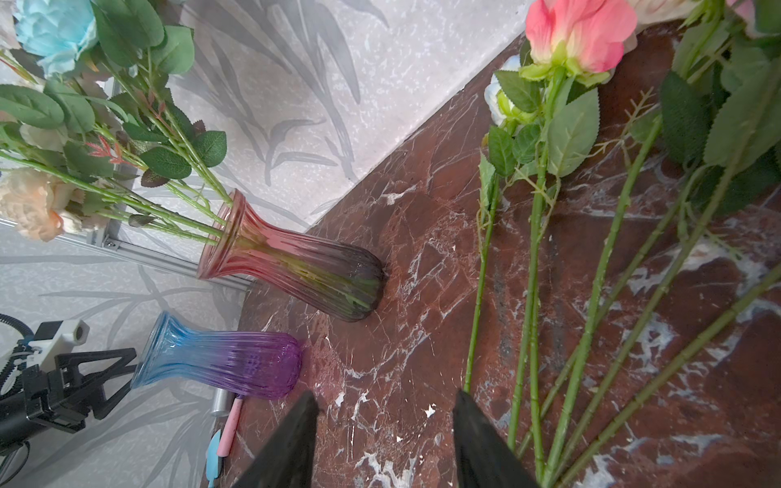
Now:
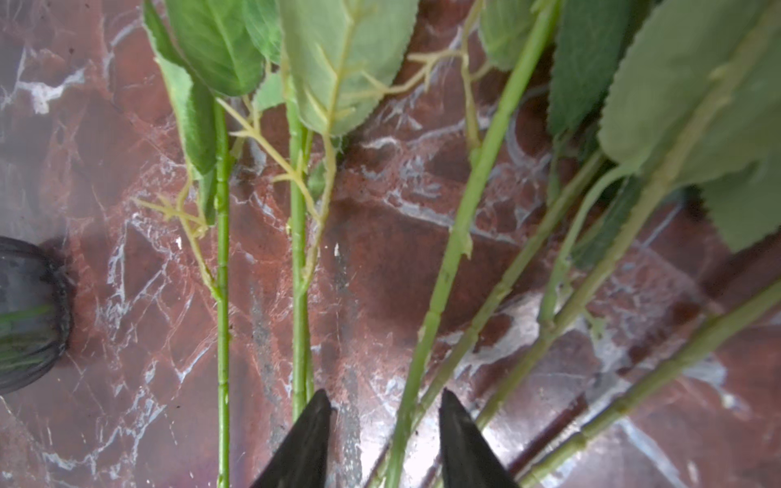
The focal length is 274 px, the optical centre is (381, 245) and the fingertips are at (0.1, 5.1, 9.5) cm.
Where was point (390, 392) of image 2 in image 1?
[587, 308]
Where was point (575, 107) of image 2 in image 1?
[688, 150]
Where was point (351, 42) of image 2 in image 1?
[569, 143]
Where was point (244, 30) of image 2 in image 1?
[511, 153]
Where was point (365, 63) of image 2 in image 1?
[575, 149]
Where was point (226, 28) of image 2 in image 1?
[505, 153]
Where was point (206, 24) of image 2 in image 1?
[498, 152]
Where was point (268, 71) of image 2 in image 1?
[518, 167]
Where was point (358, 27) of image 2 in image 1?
[573, 139]
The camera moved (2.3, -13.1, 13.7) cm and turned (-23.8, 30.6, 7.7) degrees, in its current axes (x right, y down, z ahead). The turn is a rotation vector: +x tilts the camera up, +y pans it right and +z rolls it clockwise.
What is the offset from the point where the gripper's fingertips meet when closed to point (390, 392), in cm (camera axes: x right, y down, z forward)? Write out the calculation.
Same point in image 1: (587, 308)
Lens distortion: small
Corrected for the turn = (587, 308) rotated by (23.8, -30.6, -7.7) degrees = (409, 175)
Parallax in y = 175 - 392 = -217 px
Pixels from centre = 175 - 245 = -70 px
Depth = (focal length * move down - pixels from centre * move ahead) / parallax = (274 * (-13.1) - (-70) * 13.7) / (-217) = (-3589.4 - (-959)) / (-217) = -2630.4 / (-217) = 12.1 cm
Right of the camera: about 0.4 cm
Down from the camera: about 6.0 cm
Offset = (right, down, depth) - fingertips = (0.4, 6.0, 12.1) - (0.1, 5.1, 9.5) = (0.3, 0.9, 2.6) cm
Between the fingers? no
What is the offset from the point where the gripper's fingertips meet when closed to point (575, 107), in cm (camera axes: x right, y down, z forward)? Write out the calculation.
Same point in image 1: (688, 150)
Lens distortion: small
Corrected for the turn = (688, 150) rotated by (23.8, -30.6, -7.7) degrees = (483, 27)
Parallax in x = 483 - 575 = -92 px
Pixels from centre = 483 - 381 = 102 px
Depth = (focal length * move right - pixels from centre * move ahead) / parallax = (274 * 2.3 - 102 * 13.7) / (-92) = (630.2 - 1397.4) / (-92) = -767.2 / (-92) = 8.3 cm
Right of the camera: about 5.9 cm
Down from the camera: about -4.0 cm
Offset = (right, down, depth) - fingertips = (5.9, -4.0, 8.3) - (0.1, 5.1, 9.5) = (5.8, -9.1, -1.2) cm
Between the fingers? no
